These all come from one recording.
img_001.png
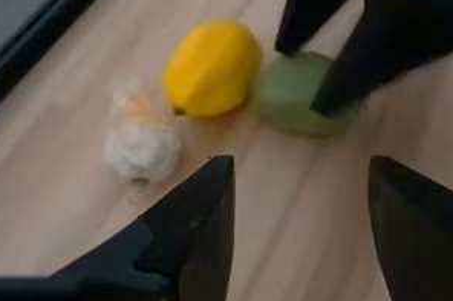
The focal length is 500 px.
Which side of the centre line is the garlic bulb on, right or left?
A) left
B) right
A
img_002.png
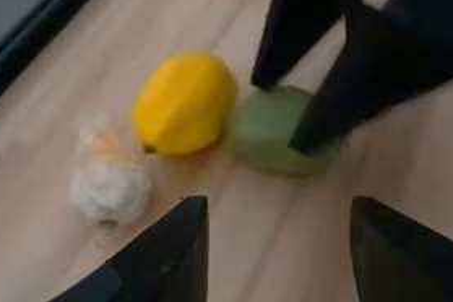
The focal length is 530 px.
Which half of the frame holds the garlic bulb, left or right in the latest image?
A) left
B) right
A
